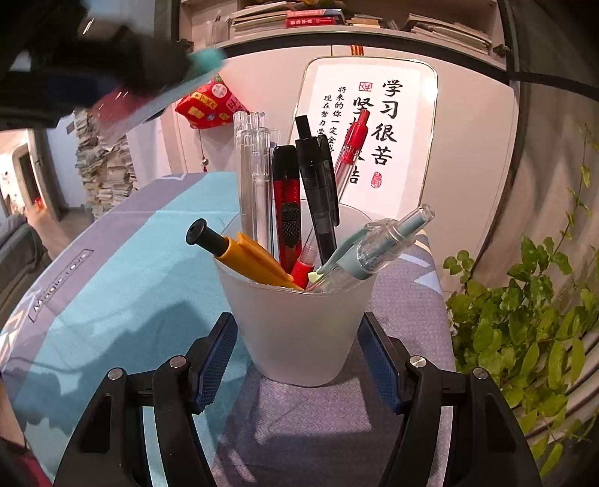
What's the distance from my viewpoint to the frosted cup at pixel [295, 322]? (Unit: centimeters)
It may not be in the frame, in which case answer "not visible".
Roughly 8.8 centimetres.
The surface at [205, 440] is how far from the camera? (Unit: centimeters)
Roughly 9.9 centimetres.
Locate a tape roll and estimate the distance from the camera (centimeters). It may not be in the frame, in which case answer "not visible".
not visible
